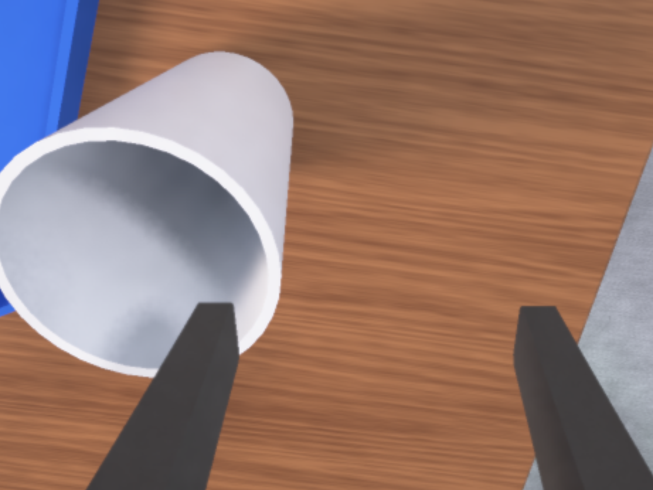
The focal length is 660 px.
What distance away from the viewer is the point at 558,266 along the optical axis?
0.274m

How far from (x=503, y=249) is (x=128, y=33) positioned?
169 millimetres

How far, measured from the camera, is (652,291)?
4.130ft

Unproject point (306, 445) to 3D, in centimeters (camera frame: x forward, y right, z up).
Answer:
(34.4, -1.0, -10.3)

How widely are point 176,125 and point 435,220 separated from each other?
139 mm

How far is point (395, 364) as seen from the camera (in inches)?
12.22

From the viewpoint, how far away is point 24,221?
175 mm

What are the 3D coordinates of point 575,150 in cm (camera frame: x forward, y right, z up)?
(24.6, 9.6, 3.6)

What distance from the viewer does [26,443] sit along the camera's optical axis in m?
0.360

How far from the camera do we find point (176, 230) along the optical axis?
23.0cm

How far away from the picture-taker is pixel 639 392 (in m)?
1.397

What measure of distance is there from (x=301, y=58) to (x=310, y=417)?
181 millimetres

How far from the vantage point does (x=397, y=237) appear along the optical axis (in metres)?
0.274
